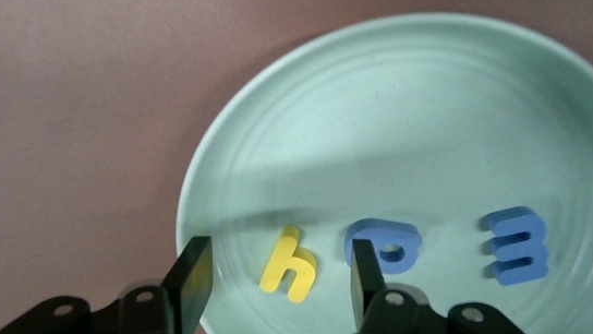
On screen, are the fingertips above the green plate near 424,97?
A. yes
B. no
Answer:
B. no
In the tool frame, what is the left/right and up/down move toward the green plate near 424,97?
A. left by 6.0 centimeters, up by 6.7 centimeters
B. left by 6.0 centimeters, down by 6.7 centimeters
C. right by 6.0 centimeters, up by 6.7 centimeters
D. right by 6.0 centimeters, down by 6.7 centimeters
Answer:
C. right by 6.0 centimeters, up by 6.7 centimeters
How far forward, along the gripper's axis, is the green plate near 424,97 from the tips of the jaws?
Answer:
2.2 centimeters
